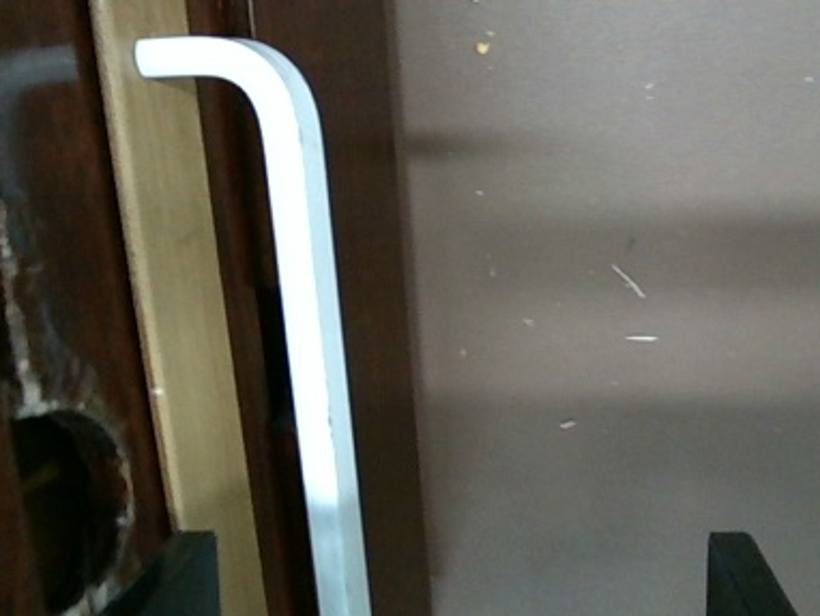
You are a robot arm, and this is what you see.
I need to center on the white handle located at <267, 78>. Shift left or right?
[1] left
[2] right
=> 1
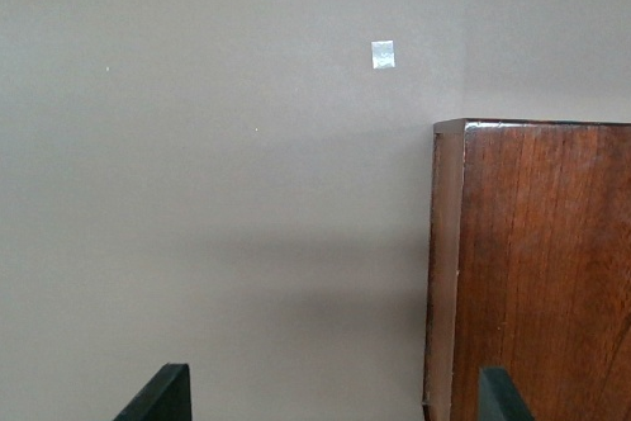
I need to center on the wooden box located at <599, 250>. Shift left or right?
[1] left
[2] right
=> 2
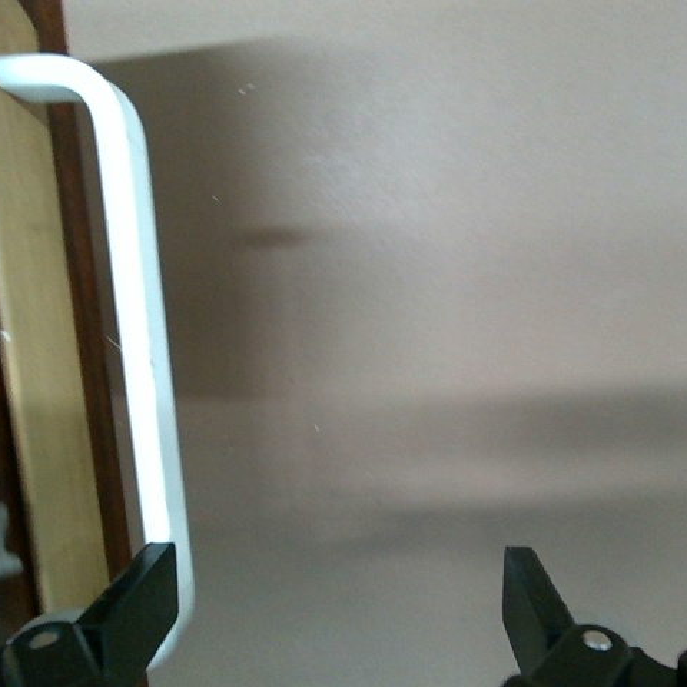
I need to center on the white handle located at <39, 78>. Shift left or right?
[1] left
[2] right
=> 1
